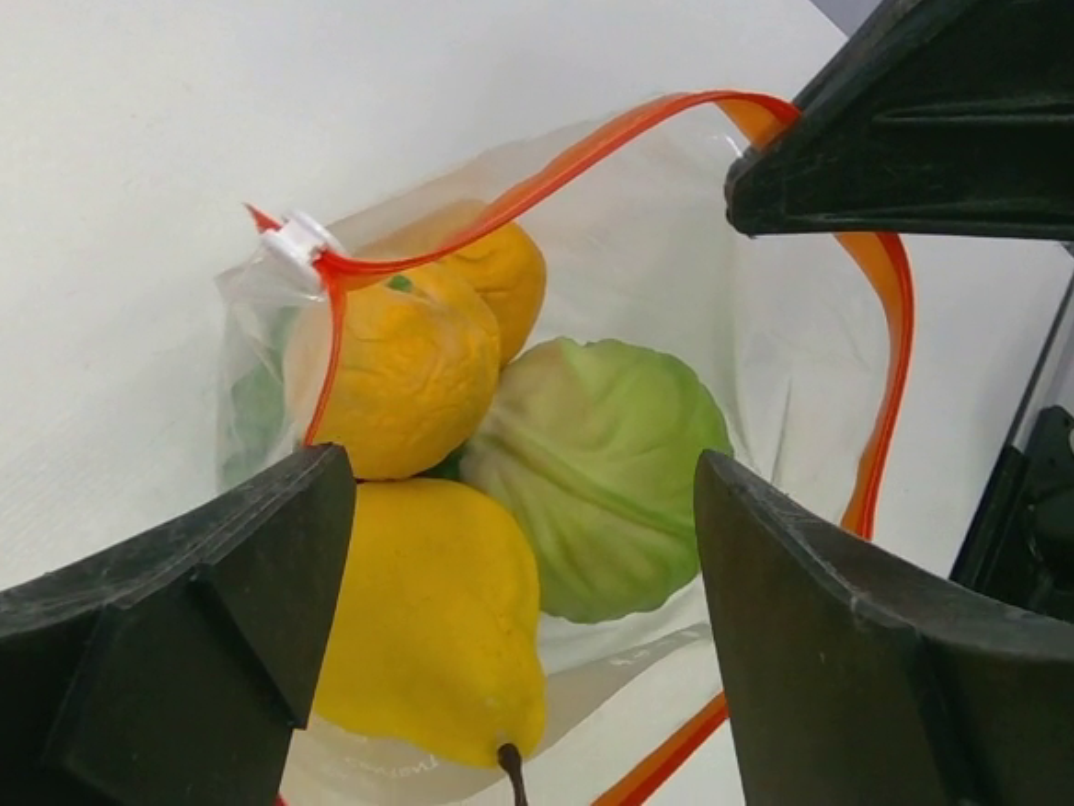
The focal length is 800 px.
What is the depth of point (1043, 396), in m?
0.569
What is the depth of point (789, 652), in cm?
8.9
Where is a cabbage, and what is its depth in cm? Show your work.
Position in the image: (600, 427)
Edge pixels: (552, 613), (626, 345)
Apparent span = √((626 - 552)² + (613 - 345)²) = 278 px
Physical span ≈ 9.2 cm
Depth = focal length · physical span / apparent span = 800 · 9.2 / 278 = 26.5 cm
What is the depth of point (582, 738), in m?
0.374
